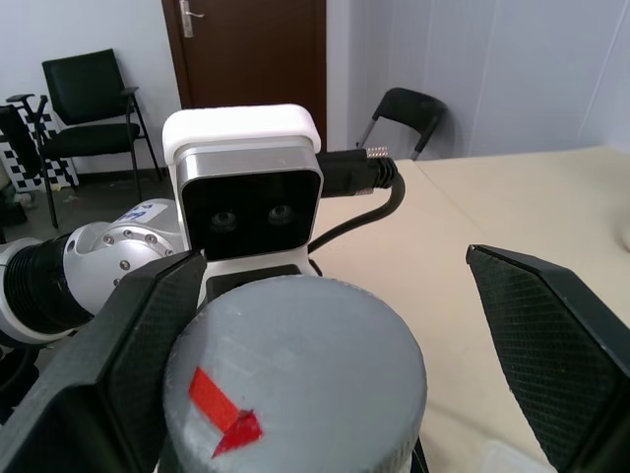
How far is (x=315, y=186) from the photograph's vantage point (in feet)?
0.407

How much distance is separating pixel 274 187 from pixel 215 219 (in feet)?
0.069

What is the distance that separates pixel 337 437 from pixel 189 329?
3.4cm

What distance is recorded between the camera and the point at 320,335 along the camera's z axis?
7.6 cm

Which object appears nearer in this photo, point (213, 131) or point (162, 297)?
point (162, 297)

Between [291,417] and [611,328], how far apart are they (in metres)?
0.053

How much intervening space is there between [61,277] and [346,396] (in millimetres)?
202

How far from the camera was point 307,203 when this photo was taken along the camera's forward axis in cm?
12.8

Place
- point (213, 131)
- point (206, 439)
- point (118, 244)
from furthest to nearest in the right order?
point (118, 244)
point (213, 131)
point (206, 439)

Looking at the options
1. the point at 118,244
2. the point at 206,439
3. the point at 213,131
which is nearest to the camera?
the point at 206,439

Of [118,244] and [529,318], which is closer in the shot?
[529,318]

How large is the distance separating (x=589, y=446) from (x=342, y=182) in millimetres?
107

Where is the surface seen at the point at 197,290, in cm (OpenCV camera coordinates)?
(-2.4, 1.2, 8.5)

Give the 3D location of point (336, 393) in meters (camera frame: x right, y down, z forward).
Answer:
(0.005, 0.028, 0.067)

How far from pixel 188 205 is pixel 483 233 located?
48.4 cm

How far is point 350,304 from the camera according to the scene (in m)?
0.082

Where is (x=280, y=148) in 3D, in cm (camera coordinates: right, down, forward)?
(-0.9, -2.6, 11.9)

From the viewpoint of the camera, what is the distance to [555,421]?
6.8cm

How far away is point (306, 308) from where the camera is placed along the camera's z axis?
80mm

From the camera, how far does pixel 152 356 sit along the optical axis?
65 mm

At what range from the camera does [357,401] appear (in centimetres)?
6.6

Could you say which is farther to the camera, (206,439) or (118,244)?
(118,244)

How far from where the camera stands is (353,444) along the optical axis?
2.40 inches
